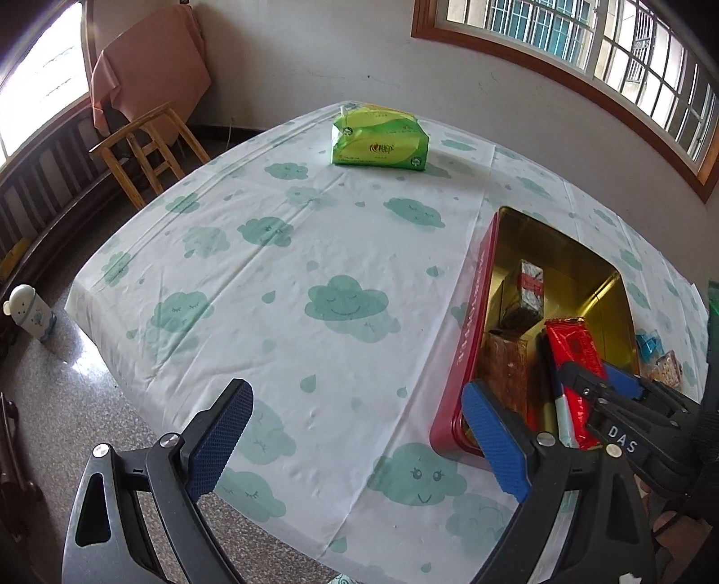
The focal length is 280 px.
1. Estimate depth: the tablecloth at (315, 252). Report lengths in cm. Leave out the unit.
25.8
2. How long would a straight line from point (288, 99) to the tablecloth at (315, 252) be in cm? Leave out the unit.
157.1
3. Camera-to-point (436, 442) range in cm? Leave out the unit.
15.9
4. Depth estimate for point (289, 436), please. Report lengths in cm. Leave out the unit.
16.6
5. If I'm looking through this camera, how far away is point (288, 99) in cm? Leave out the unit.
125.5
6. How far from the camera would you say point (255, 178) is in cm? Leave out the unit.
33.2
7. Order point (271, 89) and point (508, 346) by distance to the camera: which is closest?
point (508, 346)
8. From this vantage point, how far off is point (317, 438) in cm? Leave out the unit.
16.7
